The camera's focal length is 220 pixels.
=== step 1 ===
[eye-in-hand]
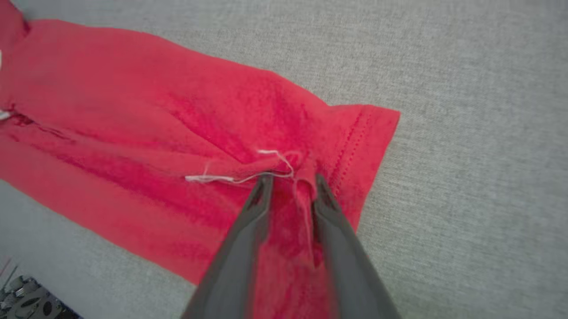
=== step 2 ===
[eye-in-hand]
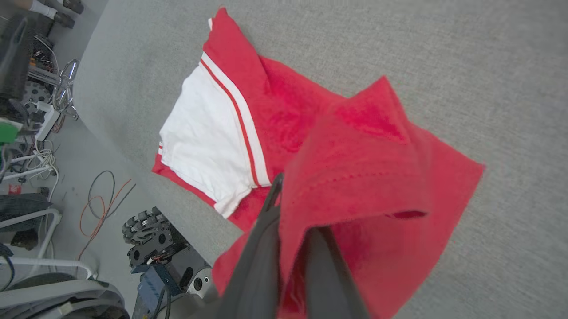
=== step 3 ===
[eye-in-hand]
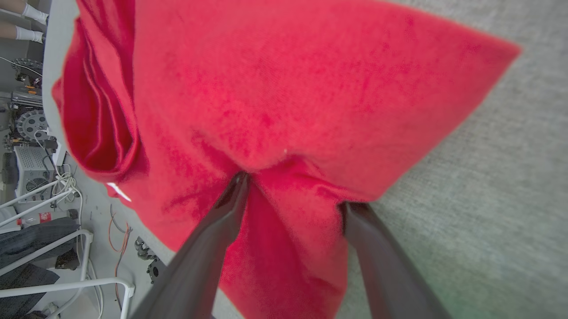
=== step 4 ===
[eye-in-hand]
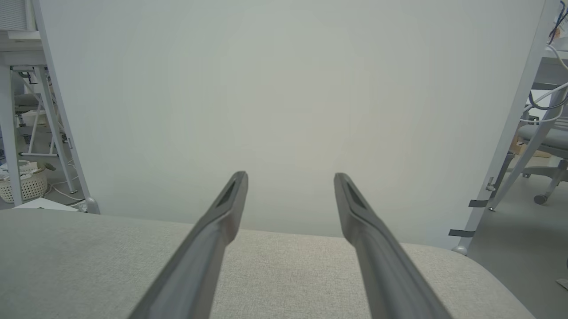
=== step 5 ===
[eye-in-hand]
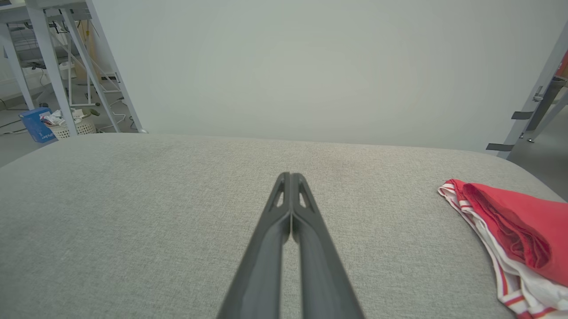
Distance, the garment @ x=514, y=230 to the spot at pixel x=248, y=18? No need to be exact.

distance from the garment @ x=514, y=230 to the spot at pixel x=248, y=18 is roughly 0.63 m

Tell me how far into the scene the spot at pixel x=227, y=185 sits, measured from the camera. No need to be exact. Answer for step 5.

The camera is separated from the spot at pixel x=227, y=185 by 0.33 m.

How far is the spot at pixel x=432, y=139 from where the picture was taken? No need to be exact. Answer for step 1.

The distance from the camera to the spot at pixel x=432, y=139 is 0.11 m.

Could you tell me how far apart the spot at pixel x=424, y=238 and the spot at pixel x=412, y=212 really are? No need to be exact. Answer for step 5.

The distance separating the spot at pixel x=424, y=238 and the spot at pixel x=412, y=212 is roughly 0.04 m.

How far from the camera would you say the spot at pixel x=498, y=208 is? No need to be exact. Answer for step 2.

From where the picture was taken, the spot at pixel x=498, y=208 is about 0.13 m away.

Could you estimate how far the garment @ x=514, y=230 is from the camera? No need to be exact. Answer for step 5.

The garment @ x=514, y=230 appears at a camera distance of 0.21 m.

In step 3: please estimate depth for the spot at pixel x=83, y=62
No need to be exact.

The distance from the camera to the spot at pixel x=83, y=62 comes out to 0.17 m.

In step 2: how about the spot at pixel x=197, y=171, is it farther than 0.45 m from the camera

Nope

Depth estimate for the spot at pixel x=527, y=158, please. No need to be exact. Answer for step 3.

The scene depth at the spot at pixel x=527, y=158 is 0.06 m.

